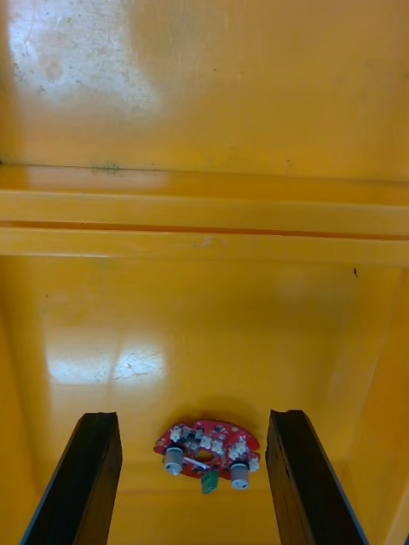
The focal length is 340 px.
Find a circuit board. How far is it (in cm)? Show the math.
Location: (207, 449)
Endpoints: (167, 430), (249, 474)
Span in the image = sqrt((249 - 167)^2 + (474 - 430)^2) = 93 px
Actual span: about 8.6 cm
Depth = focal length * actual span / span in the image = 340 * 8.6 / 93 = 31.4 cm
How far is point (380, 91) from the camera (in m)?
0.204
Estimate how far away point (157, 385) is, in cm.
28.0
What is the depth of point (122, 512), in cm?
32.4
